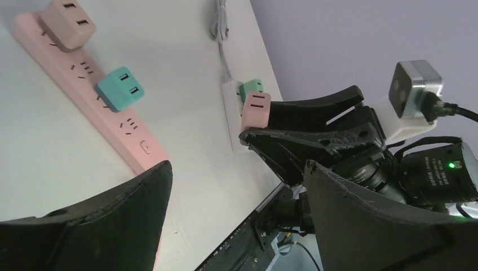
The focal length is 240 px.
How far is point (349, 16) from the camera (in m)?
0.660
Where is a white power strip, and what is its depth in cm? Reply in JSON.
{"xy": [231, 97], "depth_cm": 52.4}
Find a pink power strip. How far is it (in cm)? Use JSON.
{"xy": [72, 69], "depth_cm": 27.7}
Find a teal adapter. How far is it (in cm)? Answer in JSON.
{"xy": [118, 88], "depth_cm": 27.3}
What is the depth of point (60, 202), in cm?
26.5
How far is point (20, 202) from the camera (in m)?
0.240
